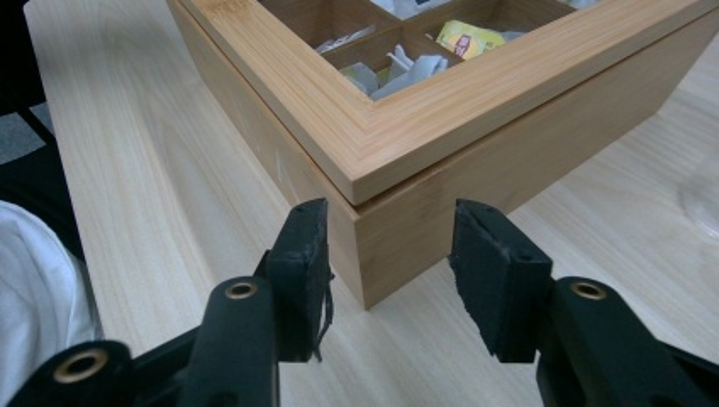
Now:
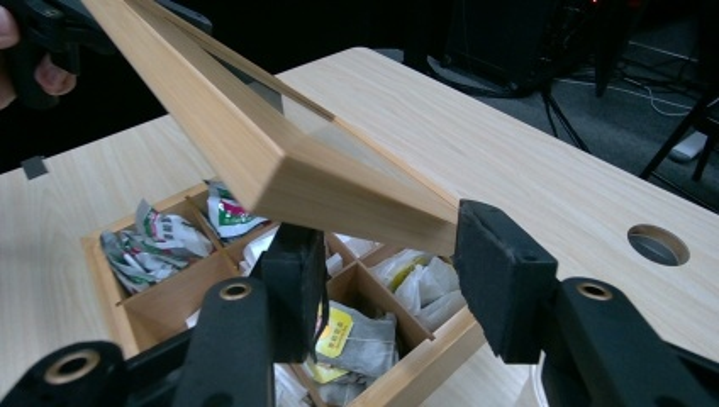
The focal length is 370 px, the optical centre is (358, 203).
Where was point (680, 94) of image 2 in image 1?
out of view
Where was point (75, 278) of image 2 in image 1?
[144, 70]
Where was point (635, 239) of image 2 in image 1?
out of view
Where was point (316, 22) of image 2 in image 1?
out of view
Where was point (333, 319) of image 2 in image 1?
[480, 39]
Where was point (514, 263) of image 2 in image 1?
on the gripper
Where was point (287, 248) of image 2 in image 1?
on the gripper
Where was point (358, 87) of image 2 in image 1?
out of view
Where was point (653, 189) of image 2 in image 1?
out of view
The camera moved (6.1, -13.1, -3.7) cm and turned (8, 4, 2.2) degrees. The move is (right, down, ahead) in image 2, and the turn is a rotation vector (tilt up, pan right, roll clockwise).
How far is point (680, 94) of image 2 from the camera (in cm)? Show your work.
Match in image 1: out of view, so can't triangulate
Estimated depth ≈ 171.9 cm
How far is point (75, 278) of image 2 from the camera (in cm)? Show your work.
Match in image 1: (144, 70)
Lens distortion: small
Corrected for the turn = (144, 70) rotated by (-8, -4, -2.2) degrees = (113, 130)
Disparity in y = 130 − 278 = -148 px
Pixels from centre = 130 − 203 = -73 px
Depth = (focal length × move down − pixels from centre × move ahead) ÷ disparity = (370 × (-13.1) − (-73) × (-3.7)) ÷ (-148) = (-4847 − 270.1) ÷ (-148) = -5117.1 ÷ (-148) = 34.6 cm
